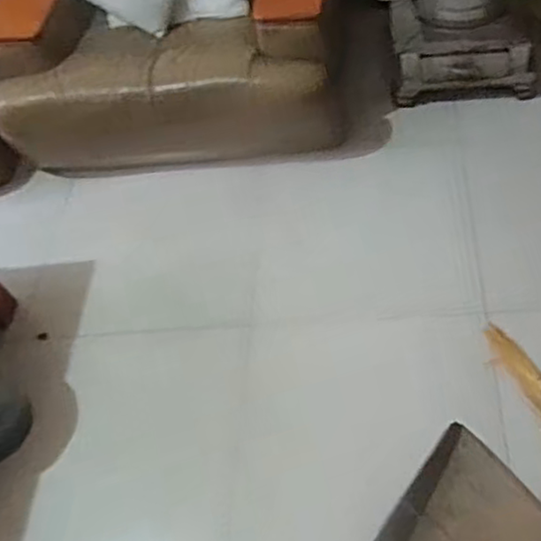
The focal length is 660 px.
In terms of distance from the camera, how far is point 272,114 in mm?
1844

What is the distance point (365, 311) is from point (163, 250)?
0.58 metres

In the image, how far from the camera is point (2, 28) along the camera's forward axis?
6.223 feet

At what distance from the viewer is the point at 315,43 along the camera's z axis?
1.72 metres

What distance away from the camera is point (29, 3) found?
1.91 m

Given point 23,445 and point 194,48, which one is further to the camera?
point 194,48

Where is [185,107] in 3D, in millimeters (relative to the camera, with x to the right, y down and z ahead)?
(-226, -444, 1815)

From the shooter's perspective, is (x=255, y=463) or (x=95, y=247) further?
(x=95, y=247)

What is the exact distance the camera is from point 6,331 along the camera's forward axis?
185.7 cm

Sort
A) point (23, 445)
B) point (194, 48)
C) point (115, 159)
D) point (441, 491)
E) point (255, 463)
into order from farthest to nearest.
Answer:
point (115, 159), point (194, 48), point (23, 445), point (255, 463), point (441, 491)

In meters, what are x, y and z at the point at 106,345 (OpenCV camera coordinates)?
(-0.407, 0.183, 1.822)

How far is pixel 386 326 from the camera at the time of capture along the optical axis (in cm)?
159.4

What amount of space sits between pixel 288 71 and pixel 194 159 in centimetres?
41.1

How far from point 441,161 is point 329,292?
1.623 ft

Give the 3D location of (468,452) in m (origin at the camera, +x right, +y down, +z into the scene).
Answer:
(0.338, 0.309, 1.125)

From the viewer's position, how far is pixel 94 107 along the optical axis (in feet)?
6.09

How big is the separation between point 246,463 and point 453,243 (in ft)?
2.55

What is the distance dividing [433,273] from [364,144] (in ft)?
2.84

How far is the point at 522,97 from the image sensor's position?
2.00 m

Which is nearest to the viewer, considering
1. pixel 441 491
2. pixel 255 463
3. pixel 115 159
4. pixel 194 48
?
pixel 441 491

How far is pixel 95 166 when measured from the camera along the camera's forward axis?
2.04 m

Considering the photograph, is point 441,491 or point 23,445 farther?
point 23,445

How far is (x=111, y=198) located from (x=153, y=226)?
5.33 inches
